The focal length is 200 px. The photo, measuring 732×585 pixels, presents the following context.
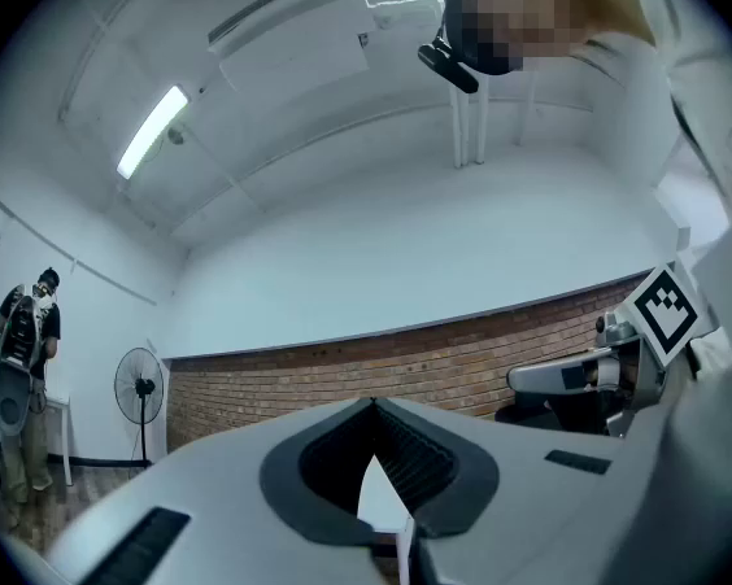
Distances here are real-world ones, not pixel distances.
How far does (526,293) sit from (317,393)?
1.53 metres

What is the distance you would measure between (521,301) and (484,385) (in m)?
0.56

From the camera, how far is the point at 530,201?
1.25m

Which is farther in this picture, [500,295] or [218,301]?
[218,301]

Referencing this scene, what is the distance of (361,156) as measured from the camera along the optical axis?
74.21 inches

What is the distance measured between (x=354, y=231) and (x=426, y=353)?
1.11 m

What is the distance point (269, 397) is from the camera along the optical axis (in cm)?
135.6

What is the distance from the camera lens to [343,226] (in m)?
1.69

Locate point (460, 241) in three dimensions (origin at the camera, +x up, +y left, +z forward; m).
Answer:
(0.367, -0.664, 1.282)

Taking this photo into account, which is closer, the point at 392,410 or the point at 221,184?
the point at 392,410

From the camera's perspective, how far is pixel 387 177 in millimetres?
1840

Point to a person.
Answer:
[25,358]

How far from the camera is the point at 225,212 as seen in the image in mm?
2251

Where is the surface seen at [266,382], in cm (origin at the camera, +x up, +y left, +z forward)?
(-71.9, 81.6, 142.2)

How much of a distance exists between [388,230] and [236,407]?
2.01m

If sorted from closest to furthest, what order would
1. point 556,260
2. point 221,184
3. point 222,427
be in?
point 556,260 → point 222,427 → point 221,184

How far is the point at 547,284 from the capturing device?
96.6cm

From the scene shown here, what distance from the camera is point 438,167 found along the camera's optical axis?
5.574ft
